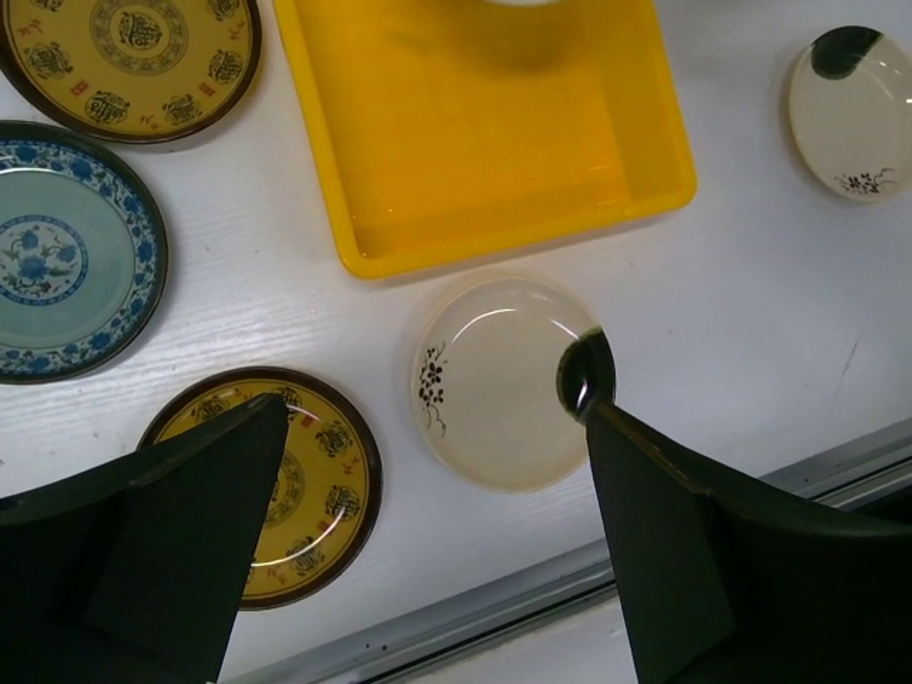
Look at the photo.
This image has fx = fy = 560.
- Quick one: lateral offset from the jaws to the gold-patterned plate at (324, 506)? Use centimetres.
= left: 8.2
- How close are the fingertips to the blue patterned plate at (83, 242), distance-wise? Use centimetres. Leave out the unit.
= 30.1
- Tell me whether the jaws would still fall short of the gold-patterned plate at (324, 506) once pushed 3 cm along their axis. Yes or no?
= yes
- Tell me how much farther the gripper must advance to line up with the yellow bin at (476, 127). Use centimetres. Leave out the unit.
= 29.8
- Would you say the cream plate at (492, 416) is less than 60 cm from the gripper's fingertips? Yes or no?
= yes
- Which way should I jog the tool to line it up with the yellow bin, left or right?
= right
